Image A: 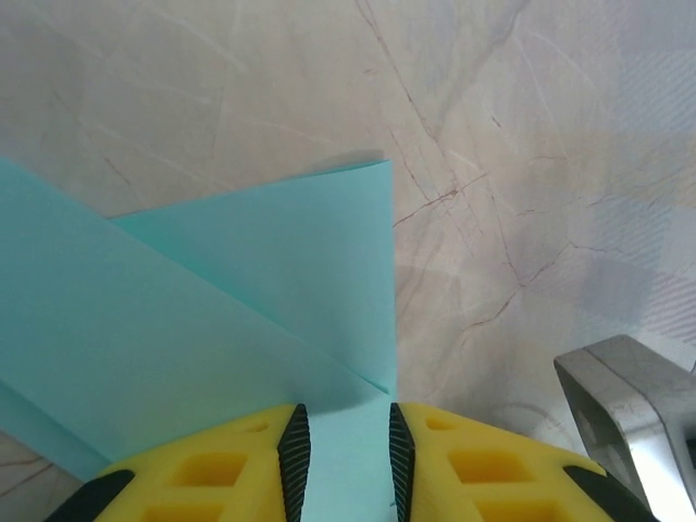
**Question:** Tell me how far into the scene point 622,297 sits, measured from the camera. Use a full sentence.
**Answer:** From the viewpoint of this photo, point 622,297 is 23.1 cm away.

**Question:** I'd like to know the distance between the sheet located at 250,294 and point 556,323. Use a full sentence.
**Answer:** The distance separating the sheet located at 250,294 and point 556,323 is roughly 14.7 cm.

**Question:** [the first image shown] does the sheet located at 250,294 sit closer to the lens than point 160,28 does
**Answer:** no

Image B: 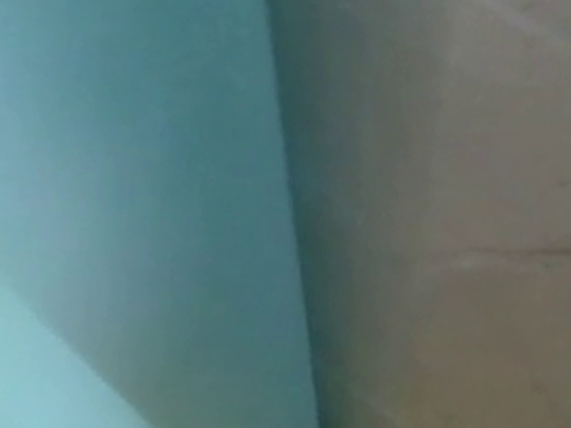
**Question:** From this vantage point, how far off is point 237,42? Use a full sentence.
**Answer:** From where the picture was taken, point 237,42 is about 6.4 cm away.

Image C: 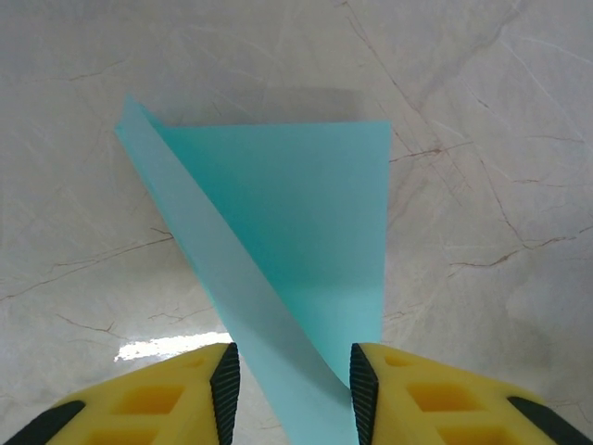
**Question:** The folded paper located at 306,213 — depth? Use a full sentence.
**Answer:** Relative to the camera, the folded paper located at 306,213 sits at a depth of 12.3 cm.

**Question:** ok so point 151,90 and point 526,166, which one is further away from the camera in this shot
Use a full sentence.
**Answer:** When point 151,90 and point 526,166 are compared by camera distance, the farther is point 526,166.

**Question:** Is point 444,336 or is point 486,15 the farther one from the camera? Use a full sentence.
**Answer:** In terms of distance to the camera, between point 444,336 and point 486,15 the larger belongs to point 444,336.

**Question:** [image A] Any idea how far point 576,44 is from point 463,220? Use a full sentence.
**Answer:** A straight line from point 576,44 to point 463,220 would be 7.0 cm long.

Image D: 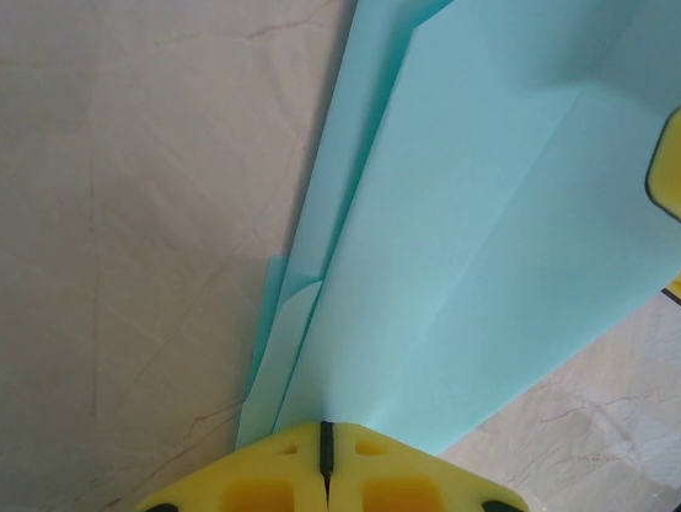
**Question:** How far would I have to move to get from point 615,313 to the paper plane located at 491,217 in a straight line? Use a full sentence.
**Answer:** The straight-line distance between point 615,313 and the paper plane located at 491,217 is 6.5 cm.

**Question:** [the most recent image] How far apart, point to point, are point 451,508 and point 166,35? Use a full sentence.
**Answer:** The segment joining point 451,508 and point 166,35 has a length of 6.7 cm.

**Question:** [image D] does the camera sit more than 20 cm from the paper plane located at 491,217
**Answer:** no

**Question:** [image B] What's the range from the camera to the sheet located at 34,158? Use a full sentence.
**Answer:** The camera sees the sheet located at 34,158 at a depth of 8.3 cm.

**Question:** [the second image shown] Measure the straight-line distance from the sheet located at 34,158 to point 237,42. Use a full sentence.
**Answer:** The estimated distance from point 237,42 to the sheet located at 34,158 is 3.0 cm.

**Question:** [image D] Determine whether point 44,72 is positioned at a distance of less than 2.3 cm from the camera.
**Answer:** no

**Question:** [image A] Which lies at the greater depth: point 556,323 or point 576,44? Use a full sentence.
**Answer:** Of point 556,323 and point 576,44, the more distant from the viewpoint is point 556,323.

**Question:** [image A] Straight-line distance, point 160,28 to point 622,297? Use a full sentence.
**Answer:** distance from point 160,28 to point 622,297 is roughly 25.4 cm

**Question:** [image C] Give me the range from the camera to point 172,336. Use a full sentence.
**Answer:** Point 172,336 is at a depth of 12.7 cm.

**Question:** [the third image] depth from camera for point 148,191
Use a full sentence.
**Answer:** Point 148,191 has a depth from the camera of 11.5 cm.

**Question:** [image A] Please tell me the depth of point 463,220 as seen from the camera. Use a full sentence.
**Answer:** Measured from the camera, point 463,220 is 11.5 cm away.

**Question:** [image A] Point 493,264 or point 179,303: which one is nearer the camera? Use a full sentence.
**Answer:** The nearer to the camera, of point 493,264 and point 179,303, is point 179,303.

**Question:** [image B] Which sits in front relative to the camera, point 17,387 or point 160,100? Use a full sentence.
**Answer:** In the depth comparison of point 17,387 and point 160,100, the closer one is point 160,100.

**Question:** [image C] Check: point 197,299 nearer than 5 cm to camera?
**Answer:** no

